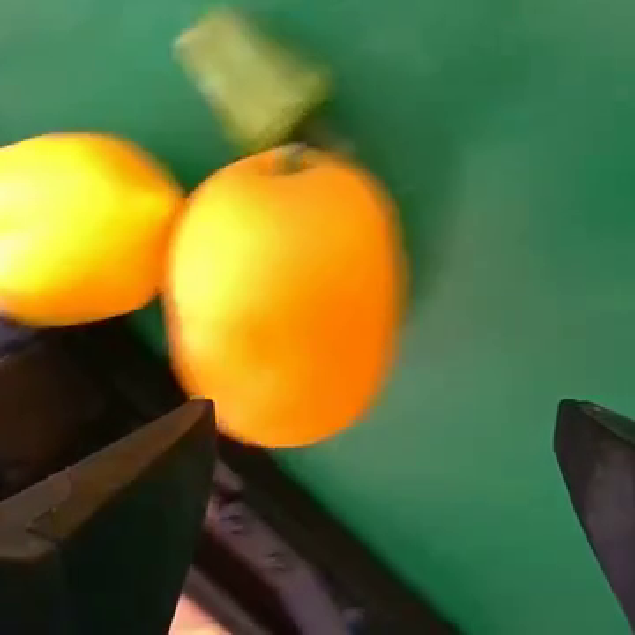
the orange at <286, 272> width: 2 inches
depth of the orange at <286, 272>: 5 inches
